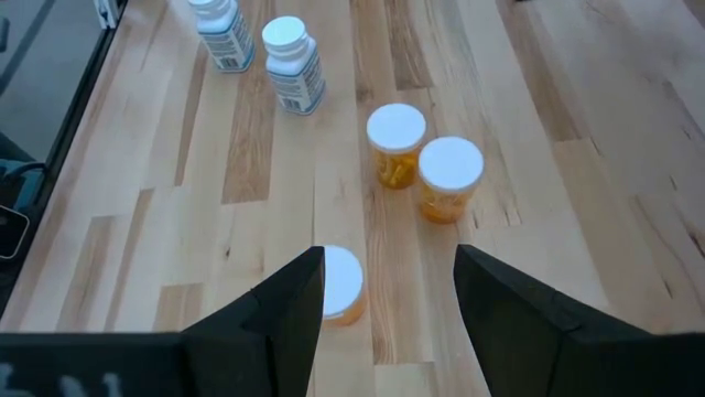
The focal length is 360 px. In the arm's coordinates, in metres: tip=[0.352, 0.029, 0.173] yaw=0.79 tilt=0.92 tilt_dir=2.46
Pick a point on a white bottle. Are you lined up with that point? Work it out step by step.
White bottle: pixel (290, 44)
Spot straight below the gripper: (404, 357)
Error right in the picture ≈ -0.082 m
Error up in the picture ≈ 0.239 m
Picture right, in the arm's axes = (cos(yaw), sin(yaw)) = (cos(0.79), sin(0.79)) = (0.704, 0.710)
Picture up, in the arm's axes = (-sin(yaw), cos(yaw)) = (-0.710, 0.704)
Move = error right * picture right + error up * picture up = -0.082 * (0.704, 0.710) + 0.239 * (-0.710, 0.704) = (-0.227, 0.110) m
Goal = tip + move = (0.352, 0.029) + (-0.227, 0.110) = (0.125, 0.139) m
Length of the move = sqrt((-0.227)^2 + 0.110^2) = 0.252 m
Lined up (within 0.02 m)? 0.252 >= 0.02, so no
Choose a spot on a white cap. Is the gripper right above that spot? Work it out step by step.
White cap: pixel (394, 121)
Spot straight below the gripper: (404, 357)
Error right in the picture ≈ 0.004 m
Error up in the picture ≈ 0.158 m
Picture right, in the arm's axes = (cos(yaw), sin(yaw)) = (cos(0.79), sin(0.79)) = (0.704, 0.710)
Picture up, in the arm's axes = (-sin(yaw), cos(yaw)) = (-0.710, 0.704)
Move = error right * picture right + error up * picture up = 0.004 * (0.704, 0.710) + 0.158 * (-0.710, 0.704) = (-0.109, 0.114) m
Goal = tip + move = (0.352, 0.029) + (-0.109, 0.114) = (0.243, 0.143) m
Length of the move = sqrt((-0.109)^2 + 0.114^2) = 0.158 m
Lined up (within 0.02 m)? 0.158 >= 0.02, so no
